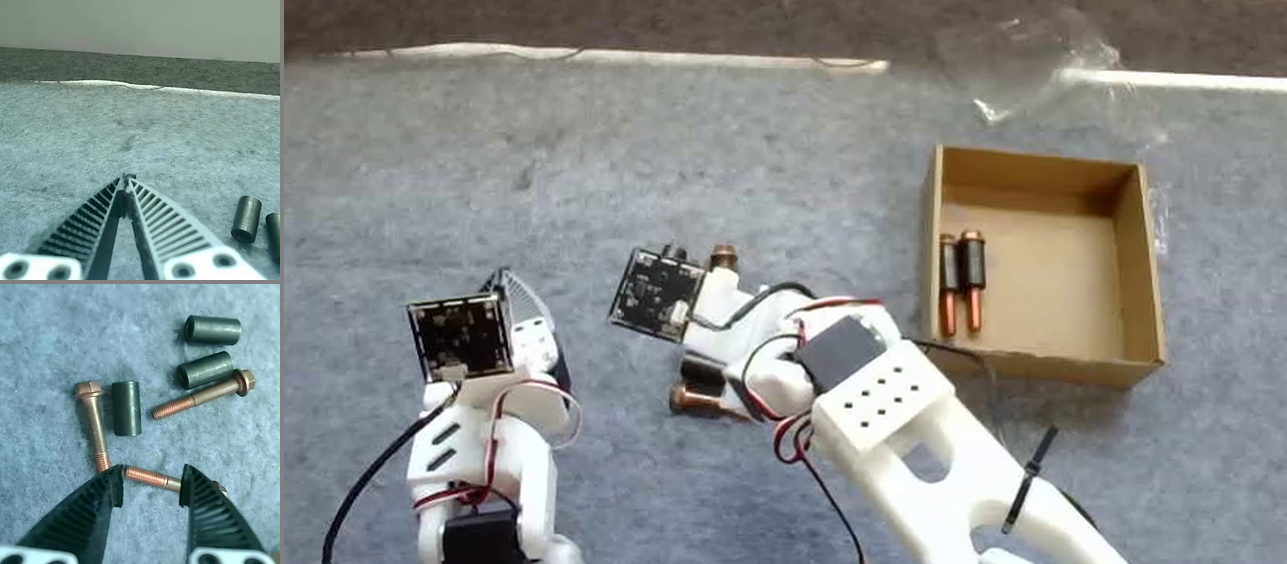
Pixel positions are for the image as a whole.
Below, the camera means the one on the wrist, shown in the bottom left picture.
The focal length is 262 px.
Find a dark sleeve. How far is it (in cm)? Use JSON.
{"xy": [126, 407], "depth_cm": 16.4}
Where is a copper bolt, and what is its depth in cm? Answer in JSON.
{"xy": [146, 477], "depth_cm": 18.0}
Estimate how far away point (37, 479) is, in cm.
16.9
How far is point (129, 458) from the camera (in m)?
0.18
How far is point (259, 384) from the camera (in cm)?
20.1
